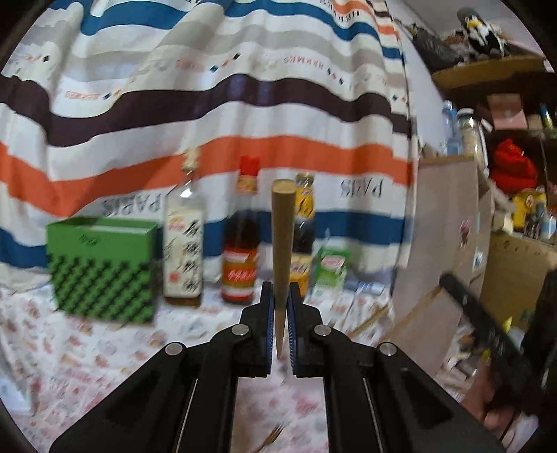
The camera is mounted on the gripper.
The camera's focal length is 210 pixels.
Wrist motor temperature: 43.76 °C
[request] Depth reading at the bottles near (240, 236)?
[reply] 34.6 cm
[request] Measure longest side of the bottles near (240, 236).
[reply] 25.1 cm
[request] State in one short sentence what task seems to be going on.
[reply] The gripper seems to be holding or moving a slim wooden stick upright near a row of bottles.
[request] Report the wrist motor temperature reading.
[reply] 43.76 °C
[request] The bottles near (240, 236) — how wide is it in reality?
[reply] 5.8 cm
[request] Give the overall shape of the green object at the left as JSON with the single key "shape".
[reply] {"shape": "box-like"}
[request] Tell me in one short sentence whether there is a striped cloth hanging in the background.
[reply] Yes, a striped cloth is hanging in the background.
